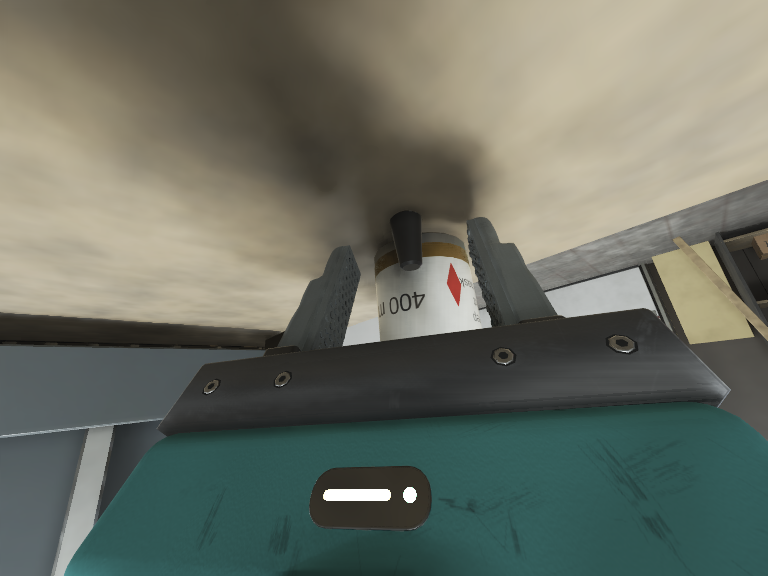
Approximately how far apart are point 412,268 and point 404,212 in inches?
1.18

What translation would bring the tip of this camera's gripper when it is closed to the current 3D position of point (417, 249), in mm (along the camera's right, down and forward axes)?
(4, 1, -5)

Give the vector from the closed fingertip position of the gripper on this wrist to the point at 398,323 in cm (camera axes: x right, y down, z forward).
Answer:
(-0.5, 4.1, 1.2)

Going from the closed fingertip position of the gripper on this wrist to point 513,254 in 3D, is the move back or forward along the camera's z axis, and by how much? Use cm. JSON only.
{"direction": "back", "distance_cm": 4.6}

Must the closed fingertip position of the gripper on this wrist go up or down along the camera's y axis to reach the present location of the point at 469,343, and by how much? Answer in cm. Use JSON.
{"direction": "down", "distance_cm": 3.3}

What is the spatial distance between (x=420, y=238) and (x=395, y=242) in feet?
0.044

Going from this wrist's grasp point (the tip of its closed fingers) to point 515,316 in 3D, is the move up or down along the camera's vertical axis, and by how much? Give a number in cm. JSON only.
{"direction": "down", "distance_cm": 2.9}

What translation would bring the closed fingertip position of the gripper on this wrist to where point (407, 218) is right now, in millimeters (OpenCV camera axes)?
(-1, -16, -2)

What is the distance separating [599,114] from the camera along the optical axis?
4.10 inches

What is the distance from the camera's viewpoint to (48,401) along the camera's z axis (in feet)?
0.764

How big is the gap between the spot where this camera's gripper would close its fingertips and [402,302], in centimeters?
3.2

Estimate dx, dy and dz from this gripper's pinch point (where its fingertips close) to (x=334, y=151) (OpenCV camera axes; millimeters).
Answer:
(-33, -32, -41)

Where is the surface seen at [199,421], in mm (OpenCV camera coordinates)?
(-42, 31, 65)

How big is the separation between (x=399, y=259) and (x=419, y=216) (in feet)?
0.088

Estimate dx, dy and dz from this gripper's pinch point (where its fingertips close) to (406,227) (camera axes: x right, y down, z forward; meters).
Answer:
(-0.002, -0.011, -0.003)

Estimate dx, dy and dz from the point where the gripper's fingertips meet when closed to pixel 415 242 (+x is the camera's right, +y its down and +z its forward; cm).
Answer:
(0.3, -0.3, -0.4)

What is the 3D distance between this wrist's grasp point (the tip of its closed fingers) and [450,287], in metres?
0.034

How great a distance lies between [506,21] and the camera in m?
0.074

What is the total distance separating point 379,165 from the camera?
0.390 feet

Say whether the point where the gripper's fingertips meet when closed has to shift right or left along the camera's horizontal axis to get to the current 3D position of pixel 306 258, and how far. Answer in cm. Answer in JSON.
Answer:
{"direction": "left", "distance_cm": 6.7}
